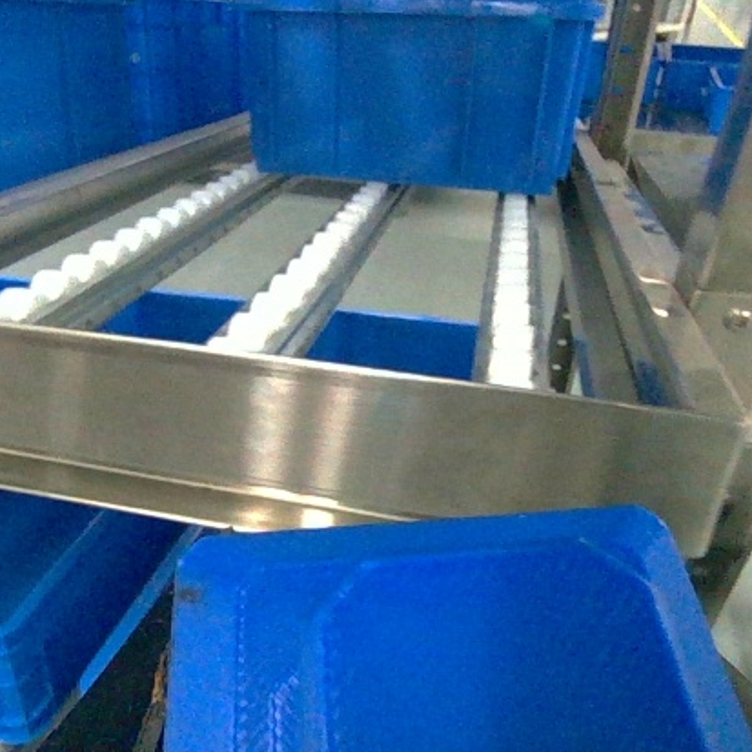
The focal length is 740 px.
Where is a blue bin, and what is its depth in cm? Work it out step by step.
Pixel: (516, 669)
Opposite edges: (172, 668), (721, 668)
Apparent span = 721 - 172 = 549 px
Real span ~ 4.6 cm
Distance = focal length * real span / apparent span = 740 * 4.6 / 549 = 6.2 cm
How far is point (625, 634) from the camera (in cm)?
6.2
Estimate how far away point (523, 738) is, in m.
0.060
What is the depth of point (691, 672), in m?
0.059
